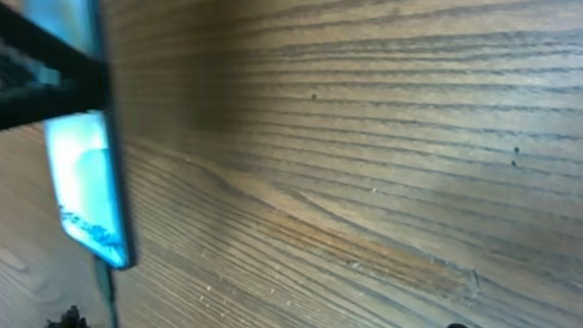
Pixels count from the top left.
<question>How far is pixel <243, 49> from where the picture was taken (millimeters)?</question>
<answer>280 millimetres</answer>
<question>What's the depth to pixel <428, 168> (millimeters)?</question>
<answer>220 millimetres</answer>
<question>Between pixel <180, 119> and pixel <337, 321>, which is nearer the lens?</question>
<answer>Pixel <337, 321></answer>
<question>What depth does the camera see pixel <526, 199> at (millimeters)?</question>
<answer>198 millimetres</answer>
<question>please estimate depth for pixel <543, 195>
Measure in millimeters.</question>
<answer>194 millimetres</answer>
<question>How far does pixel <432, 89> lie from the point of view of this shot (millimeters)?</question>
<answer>218 millimetres</answer>
